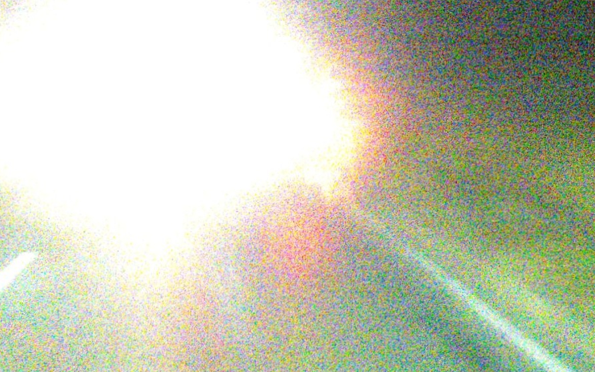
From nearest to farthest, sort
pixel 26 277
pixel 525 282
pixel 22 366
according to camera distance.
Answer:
pixel 22 366 < pixel 525 282 < pixel 26 277

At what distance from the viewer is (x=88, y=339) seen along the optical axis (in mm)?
13086

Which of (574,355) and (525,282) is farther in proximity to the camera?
(525,282)

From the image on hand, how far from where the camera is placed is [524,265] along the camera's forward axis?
55.1 feet

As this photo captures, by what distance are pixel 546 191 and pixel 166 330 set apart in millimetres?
12516

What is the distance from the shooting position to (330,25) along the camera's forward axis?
2959 centimetres

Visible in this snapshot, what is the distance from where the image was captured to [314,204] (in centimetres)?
2978

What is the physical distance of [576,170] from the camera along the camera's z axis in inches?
1045

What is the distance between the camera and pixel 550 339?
45.2 ft

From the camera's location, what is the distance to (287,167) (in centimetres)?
2978

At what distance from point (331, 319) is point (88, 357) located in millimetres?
2688

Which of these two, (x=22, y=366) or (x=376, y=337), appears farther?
(x=376, y=337)

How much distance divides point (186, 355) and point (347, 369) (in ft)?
3.14

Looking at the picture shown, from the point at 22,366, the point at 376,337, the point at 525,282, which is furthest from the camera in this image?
the point at 525,282

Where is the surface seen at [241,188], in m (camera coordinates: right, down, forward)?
(-0.73, 0.04, 29.75)

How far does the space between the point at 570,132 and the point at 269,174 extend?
4268 millimetres

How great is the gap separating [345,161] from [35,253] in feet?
36.4

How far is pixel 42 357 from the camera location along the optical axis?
42.2ft

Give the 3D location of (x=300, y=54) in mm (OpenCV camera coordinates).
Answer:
(39, -1695, 29639)

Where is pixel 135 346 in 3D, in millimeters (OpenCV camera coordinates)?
(-925, 910, 13042)

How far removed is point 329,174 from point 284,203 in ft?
2.30

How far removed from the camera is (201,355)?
1275 cm

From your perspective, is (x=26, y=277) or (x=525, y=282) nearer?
(x=525, y=282)
